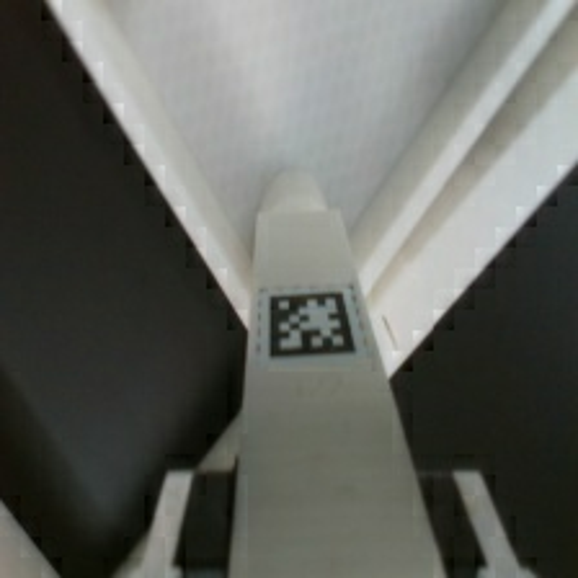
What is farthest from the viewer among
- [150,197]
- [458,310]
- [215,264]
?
[458,310]

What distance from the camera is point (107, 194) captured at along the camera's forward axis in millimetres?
181

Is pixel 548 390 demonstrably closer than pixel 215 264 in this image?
No

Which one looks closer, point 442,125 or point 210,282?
point 442,125

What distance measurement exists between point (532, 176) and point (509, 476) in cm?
11.3

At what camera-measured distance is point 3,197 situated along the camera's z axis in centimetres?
17.8

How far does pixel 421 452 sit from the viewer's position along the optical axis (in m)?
0.223

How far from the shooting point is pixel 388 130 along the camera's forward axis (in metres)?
0.182

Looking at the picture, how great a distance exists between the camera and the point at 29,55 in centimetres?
16.7

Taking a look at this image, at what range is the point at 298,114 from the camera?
0.584ft

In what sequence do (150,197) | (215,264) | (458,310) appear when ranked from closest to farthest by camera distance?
(215,264)
(150,197)
(458,310)

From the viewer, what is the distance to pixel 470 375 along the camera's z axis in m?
0.214

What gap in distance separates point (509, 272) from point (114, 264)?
19.0 centimetres

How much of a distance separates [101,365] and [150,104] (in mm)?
81

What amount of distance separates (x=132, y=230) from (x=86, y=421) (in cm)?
6.3

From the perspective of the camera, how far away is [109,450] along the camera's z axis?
209mm

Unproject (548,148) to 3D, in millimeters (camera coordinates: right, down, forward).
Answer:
(99, -30, 159)

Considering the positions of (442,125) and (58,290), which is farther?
(58,290)

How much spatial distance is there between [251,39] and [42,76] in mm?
87

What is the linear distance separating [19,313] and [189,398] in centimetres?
8.0

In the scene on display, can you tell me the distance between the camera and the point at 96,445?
0.207 meters

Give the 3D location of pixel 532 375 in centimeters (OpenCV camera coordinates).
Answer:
(12.7, 2.7, 21.7)

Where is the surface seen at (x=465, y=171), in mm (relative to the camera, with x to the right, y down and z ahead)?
(69, -26, 164)
